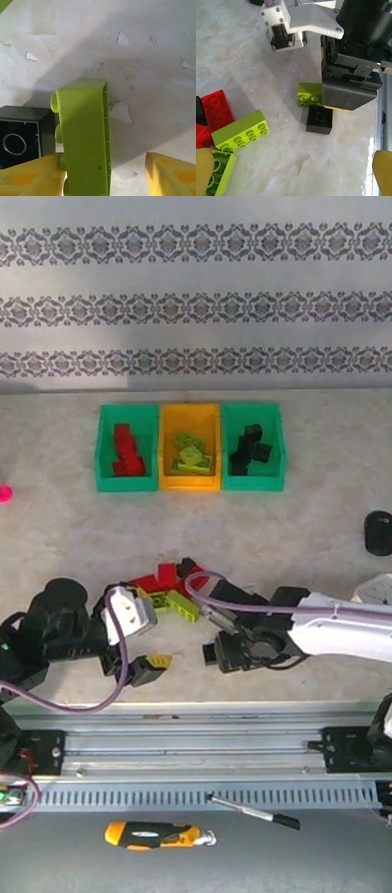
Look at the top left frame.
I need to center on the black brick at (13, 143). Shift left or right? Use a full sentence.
With the gripper as reference, the black brick at (13, 143) sits to the left.

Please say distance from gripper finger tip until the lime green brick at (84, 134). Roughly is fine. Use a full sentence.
The Euclidean distance from the gripper fingertips to the lime green brick at (84, 134) is 0.03 m.

